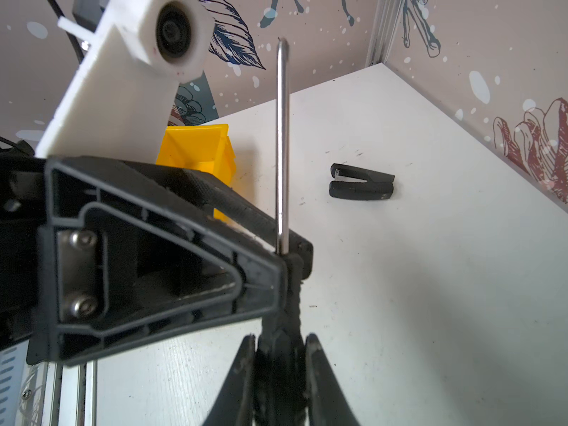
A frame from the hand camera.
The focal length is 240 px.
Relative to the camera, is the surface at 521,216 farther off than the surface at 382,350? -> yes
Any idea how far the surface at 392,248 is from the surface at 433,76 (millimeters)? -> 427mm
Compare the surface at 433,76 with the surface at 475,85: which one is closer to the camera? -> the surface at 475,85
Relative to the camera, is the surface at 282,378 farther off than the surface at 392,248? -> no
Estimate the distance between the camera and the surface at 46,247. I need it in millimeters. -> 79mm
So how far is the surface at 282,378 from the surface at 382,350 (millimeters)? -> 279mm
